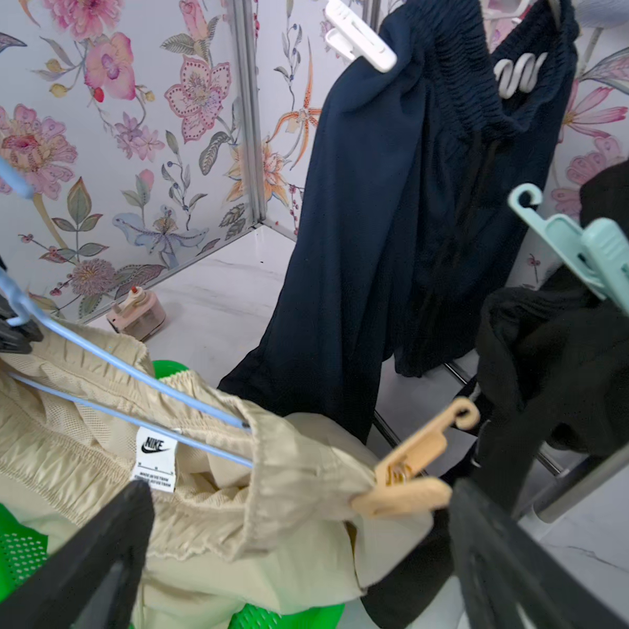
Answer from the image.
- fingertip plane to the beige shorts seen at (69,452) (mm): 117
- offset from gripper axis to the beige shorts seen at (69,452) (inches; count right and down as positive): -6.6, 4.5
